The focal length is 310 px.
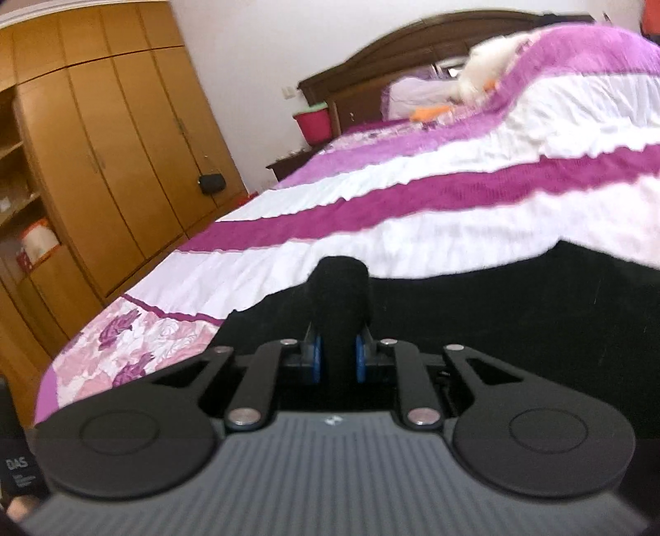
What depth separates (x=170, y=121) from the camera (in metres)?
2.028

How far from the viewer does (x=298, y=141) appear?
2305mm

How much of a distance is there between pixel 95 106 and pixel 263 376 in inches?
93.01

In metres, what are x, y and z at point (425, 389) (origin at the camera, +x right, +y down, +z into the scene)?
(0.022, 0.032, 0.066)

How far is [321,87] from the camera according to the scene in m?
1.947

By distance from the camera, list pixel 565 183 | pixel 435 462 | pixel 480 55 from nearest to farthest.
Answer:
pixel 435 462 < pixel 565 183 < pixel 480 55

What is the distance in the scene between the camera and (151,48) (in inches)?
70.53

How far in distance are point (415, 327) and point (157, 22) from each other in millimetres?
3129

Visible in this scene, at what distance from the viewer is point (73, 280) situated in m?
1.336

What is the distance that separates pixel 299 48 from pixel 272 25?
1.039 feet

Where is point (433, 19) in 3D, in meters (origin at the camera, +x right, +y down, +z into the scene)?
(0.614, -1.463, 1.417)

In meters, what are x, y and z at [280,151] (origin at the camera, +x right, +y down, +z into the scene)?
(-0.442, -0.853, 2.411)

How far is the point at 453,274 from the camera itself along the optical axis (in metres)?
0.280

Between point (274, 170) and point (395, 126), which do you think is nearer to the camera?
point (395, 126)

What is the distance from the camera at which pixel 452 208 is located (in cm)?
40.6

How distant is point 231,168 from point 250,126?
0.424 metres

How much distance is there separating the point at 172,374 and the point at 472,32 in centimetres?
211.3

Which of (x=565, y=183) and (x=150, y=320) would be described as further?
(x=150, y=320)

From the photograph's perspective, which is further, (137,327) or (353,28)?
(353,28)

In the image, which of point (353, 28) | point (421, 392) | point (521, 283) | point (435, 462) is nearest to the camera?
point (435, 462)

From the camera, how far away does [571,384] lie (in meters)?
0.133

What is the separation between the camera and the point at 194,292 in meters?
0.508

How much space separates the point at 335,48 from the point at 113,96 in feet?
5.384
